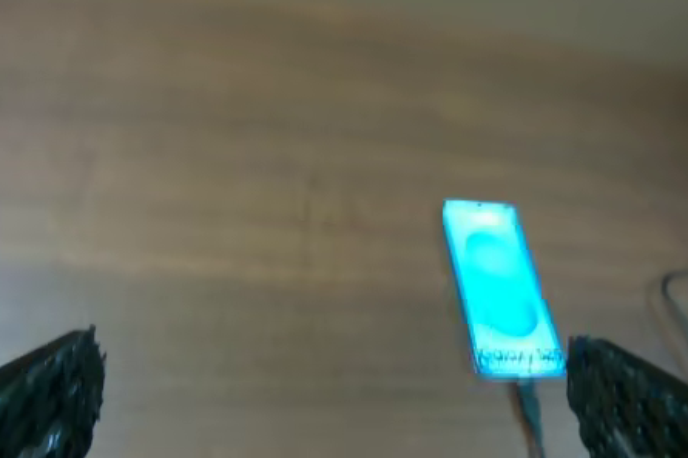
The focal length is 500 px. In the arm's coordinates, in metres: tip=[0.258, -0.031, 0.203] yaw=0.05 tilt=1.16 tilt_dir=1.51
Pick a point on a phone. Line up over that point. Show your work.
Phone: pixel (503, 287)
Going straight down, the gripper lands: below the picture
Error right in the picture ≈ 0.179 m
Error up in the picture ≈ 0.149 m
Picture right, in the arm's axes = (cos(yaw), sin(yaw)) = (cos(0.05), sin(0.05)) = (0.999, 0.050)
Picture up, in the arm's axes = (-sin(yaw), cos(yaw)) = (-0.050, 0.999)
Move = error right · picture right + error up · picture up = 0.179 · (0.999, 0.050) + 0.149 · (-0.050, 0.999) = (0.171, 0.158) m
New position = tip + move = (0.258, -0.031) + (0.171, 0.158) = (0.429, 0.127) m
Length of the move = √(0.171² + 0.158²) = 0.233 m
Lined up to begin with (within 0.02 m)? 0.233 ≥ 0.02, so no
